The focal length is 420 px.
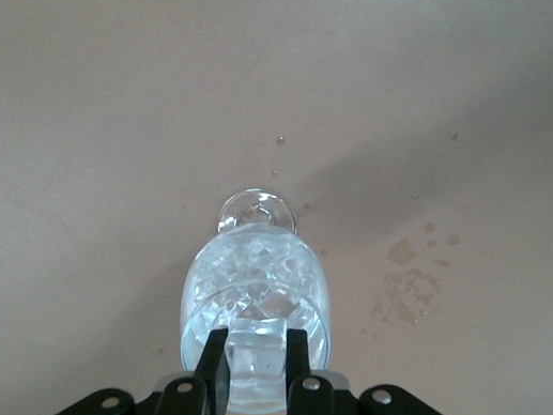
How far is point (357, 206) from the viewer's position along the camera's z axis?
0.366 metres

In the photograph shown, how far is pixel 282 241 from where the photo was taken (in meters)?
0.206

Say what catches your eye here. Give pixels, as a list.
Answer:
- clear ice cube [259, 341]

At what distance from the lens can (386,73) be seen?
34.3 centimetres

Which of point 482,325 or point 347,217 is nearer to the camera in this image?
point 347,217

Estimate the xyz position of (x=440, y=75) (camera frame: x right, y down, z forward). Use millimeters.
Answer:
(138, -112, 344)

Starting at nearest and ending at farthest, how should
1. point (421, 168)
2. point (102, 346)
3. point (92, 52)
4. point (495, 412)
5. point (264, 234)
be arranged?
point (264, 234) < point (92, 52) < point (421, 168) < point (102, 346) < point (495, 412)

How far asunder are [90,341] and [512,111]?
0.433 m

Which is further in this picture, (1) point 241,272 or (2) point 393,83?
(2) point 393,83

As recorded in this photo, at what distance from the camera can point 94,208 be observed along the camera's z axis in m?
0.360

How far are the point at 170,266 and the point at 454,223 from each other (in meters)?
0.259

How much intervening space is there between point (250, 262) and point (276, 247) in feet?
0.052

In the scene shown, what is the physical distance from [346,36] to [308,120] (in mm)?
74

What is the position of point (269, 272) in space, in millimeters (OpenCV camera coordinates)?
(-3, 29, 188)

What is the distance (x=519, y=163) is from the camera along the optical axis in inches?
14.28

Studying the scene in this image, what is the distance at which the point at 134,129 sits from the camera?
1.137 feet

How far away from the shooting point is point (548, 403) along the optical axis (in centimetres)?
42.0

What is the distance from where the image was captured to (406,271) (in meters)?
0.381
